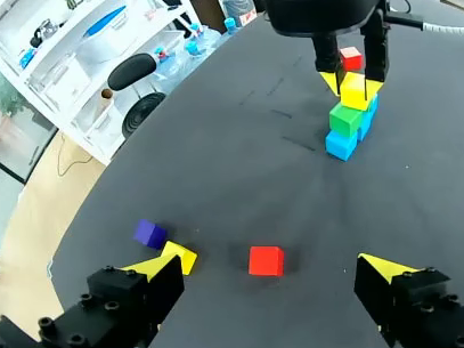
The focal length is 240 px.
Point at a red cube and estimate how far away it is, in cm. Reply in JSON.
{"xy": [265, 258], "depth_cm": 23.4}
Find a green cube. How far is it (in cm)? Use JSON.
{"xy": [346, 119], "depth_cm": 25.6}
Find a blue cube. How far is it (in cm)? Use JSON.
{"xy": [341, 146], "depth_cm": 27.8}
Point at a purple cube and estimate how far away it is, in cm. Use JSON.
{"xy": [148, 233], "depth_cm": 27.9}
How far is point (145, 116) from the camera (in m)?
1.10
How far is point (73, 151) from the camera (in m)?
1.76
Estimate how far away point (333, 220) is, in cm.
26.5
